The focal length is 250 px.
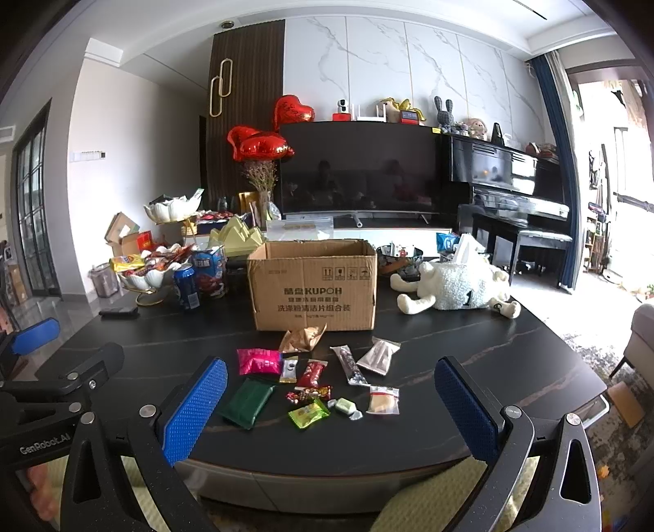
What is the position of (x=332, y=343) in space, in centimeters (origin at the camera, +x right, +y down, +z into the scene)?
(0.2, 11.3, 45.5)

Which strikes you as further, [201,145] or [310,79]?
[201,145]

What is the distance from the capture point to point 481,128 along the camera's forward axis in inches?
60.86

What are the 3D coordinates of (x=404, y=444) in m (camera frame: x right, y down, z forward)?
(0.089, 0.197, 0.251)

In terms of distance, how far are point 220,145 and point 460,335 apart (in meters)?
2.10

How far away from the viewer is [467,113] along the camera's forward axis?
1.59m

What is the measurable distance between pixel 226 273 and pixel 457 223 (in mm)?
1577

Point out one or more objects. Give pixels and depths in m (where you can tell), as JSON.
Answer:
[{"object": "plush sheep", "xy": [454, 288], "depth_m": 0.521}, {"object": "pink packet", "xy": [258, 361], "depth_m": 0.371}, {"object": "lime candy", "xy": [309, 413], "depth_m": 0.294}, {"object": "open cardboard box", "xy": [313, 296], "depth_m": 0.450}, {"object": "dark green packet", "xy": [247, 403], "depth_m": 0.310}, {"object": "clear bag", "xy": [383, 400]}]

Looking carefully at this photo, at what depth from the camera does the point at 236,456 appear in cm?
23.4

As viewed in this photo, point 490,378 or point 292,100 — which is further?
point 292,100

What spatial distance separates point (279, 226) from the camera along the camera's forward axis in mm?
731

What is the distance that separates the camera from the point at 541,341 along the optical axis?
15.49 inches

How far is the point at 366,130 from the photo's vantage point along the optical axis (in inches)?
63.08

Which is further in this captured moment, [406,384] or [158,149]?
[158,149]

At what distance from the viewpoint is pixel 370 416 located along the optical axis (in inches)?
11.75

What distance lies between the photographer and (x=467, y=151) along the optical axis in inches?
60.08

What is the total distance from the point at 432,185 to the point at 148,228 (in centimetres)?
300.8

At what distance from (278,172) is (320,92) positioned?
0.76m
